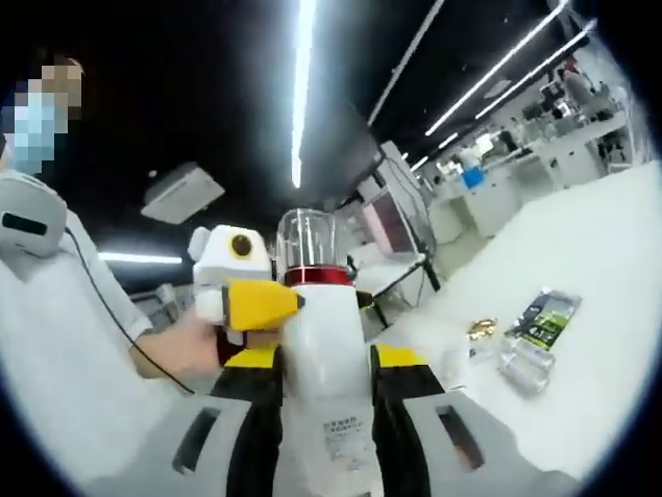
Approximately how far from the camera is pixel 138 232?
253.6 cm

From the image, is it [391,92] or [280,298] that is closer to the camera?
[280,298]

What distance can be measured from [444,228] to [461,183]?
915 millimetres

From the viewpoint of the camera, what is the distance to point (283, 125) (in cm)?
235.8

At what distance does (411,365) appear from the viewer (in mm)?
81

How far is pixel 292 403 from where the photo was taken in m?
0.08

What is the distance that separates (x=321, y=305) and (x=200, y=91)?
216.0cm

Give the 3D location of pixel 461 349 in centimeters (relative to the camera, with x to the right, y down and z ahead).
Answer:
(24.9, 19.2, 33.6)

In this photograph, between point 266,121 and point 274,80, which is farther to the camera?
point 266,121

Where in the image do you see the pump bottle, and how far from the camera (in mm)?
[321, 353], 89 mm

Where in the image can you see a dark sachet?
(546, 317)

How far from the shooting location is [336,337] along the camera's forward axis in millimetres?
94

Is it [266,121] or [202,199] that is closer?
[266,121]

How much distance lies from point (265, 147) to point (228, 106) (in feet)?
3.10

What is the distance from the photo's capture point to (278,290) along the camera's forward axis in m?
0.10

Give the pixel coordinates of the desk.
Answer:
(611, 311)

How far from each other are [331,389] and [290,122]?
2.82 m

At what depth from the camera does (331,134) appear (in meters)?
0.66

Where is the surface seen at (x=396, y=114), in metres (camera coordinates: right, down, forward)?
(1.294, -2.627, 3.611)

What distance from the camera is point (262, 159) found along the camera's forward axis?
2830 millimetres
